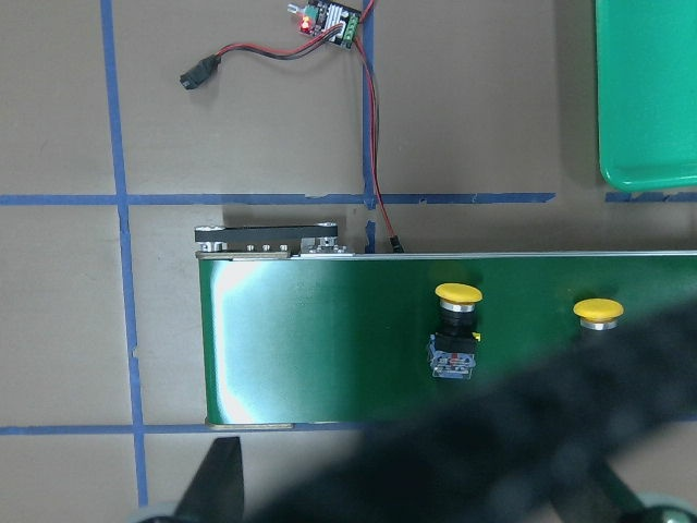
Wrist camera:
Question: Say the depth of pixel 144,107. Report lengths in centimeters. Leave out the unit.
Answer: 47.7

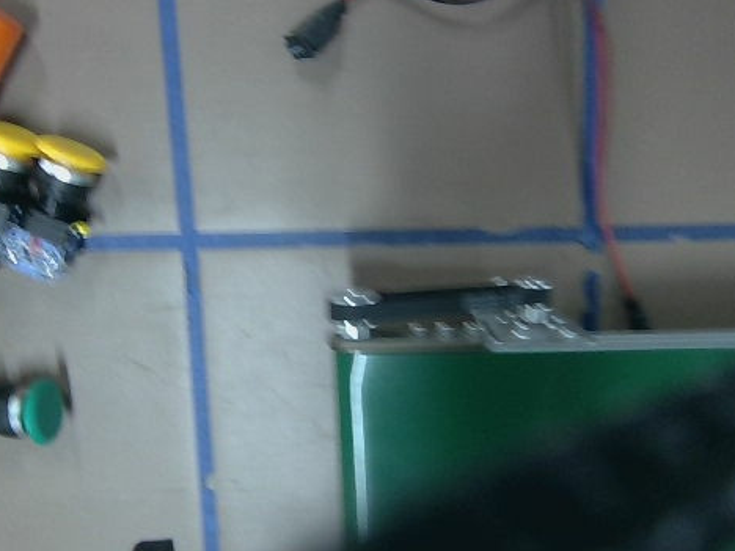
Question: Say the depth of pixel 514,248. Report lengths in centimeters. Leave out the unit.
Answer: 44.0

